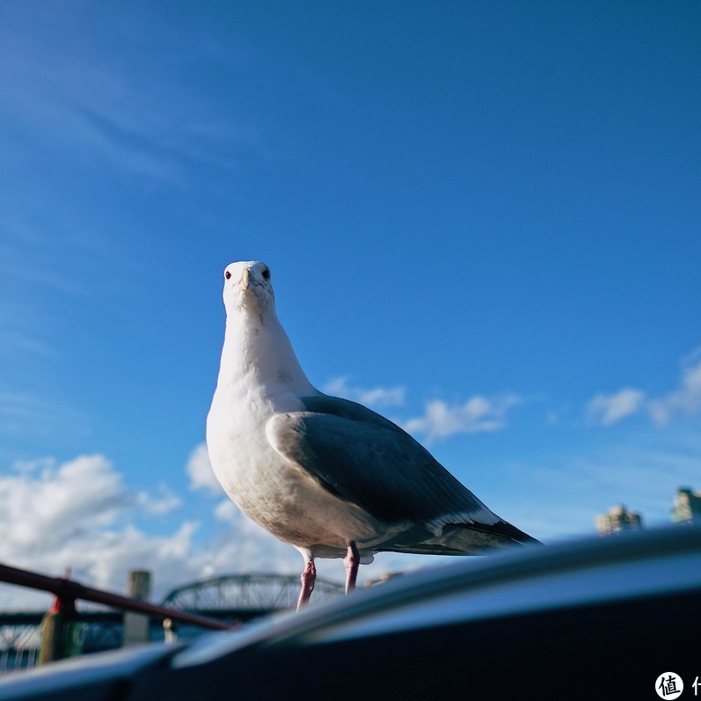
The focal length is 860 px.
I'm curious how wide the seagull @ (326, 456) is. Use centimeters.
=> Maybe 16.5 cm.
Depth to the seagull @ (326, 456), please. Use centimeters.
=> Approximately 86.3 cm.
